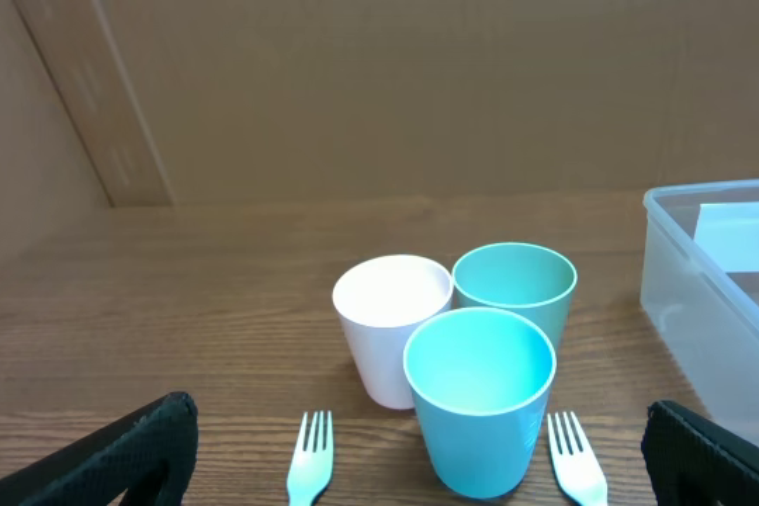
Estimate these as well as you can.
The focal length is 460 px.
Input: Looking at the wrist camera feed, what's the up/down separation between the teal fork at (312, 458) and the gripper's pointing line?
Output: Just 159 millimetres down.
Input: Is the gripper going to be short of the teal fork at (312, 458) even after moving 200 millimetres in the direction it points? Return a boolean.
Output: False
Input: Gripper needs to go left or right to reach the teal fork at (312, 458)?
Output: Left!
